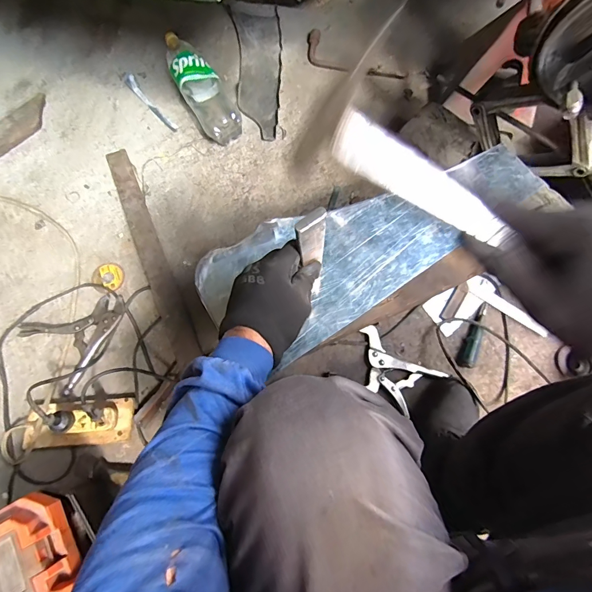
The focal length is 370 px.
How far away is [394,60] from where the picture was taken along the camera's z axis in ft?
3.309

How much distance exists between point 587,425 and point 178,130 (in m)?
0.993

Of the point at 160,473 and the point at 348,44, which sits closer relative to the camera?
the point at 160,473

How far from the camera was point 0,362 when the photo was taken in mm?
765

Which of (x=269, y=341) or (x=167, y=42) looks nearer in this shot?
(x=269, y=341)

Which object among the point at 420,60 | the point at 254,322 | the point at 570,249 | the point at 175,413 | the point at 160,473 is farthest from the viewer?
the point at 420,60

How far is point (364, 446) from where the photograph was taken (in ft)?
0.819

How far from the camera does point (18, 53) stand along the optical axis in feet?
3.283

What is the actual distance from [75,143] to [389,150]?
96.5 centimetres

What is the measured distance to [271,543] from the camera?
23.7cm

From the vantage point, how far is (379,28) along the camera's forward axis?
100.4 centimetres

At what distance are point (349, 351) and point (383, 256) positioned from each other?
309 millimetres

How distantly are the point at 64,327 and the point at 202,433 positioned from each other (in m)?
0.641

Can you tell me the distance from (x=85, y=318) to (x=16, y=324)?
146mm

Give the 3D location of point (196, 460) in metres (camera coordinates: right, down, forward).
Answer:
(-0.078, 0.128, 0.286)

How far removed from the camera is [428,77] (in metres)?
0.991

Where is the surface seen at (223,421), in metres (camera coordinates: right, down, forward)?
(-0.063, 0.108, 0.315)

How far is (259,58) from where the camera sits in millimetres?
997

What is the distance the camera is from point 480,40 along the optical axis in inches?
35.85

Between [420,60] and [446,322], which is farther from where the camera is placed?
[420,60]

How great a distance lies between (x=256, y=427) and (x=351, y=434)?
0.068 meters

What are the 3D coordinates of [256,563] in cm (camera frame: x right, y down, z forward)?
(-2.7, 18.0, 24.8)

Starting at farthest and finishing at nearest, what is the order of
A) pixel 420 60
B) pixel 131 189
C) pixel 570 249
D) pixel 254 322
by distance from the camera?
pixel 420 60
pixel 131 189
pixel 254 322
pixel 570 249
